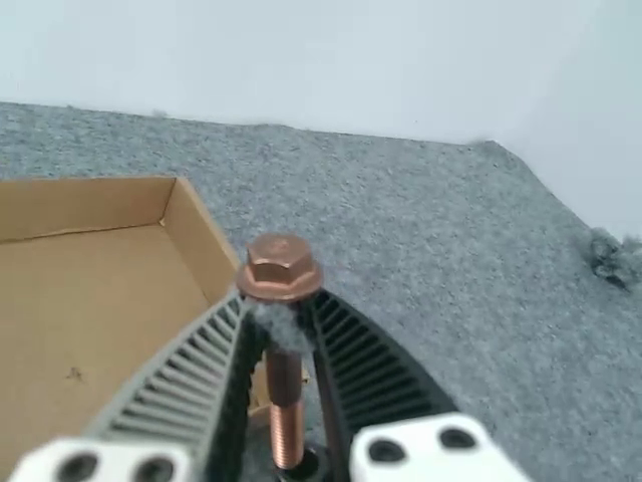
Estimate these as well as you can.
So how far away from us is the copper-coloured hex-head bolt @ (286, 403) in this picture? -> It's about 13.0 cm away.
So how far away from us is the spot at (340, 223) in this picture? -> It's about 36.6 cm away.
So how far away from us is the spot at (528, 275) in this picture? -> It's about 42.5 cm away.
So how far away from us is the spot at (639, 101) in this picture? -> It's about 53.5 cm away.
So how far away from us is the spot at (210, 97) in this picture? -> It's about 40.6 cm away.
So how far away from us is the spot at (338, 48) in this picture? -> It's about 42.3 cm away.
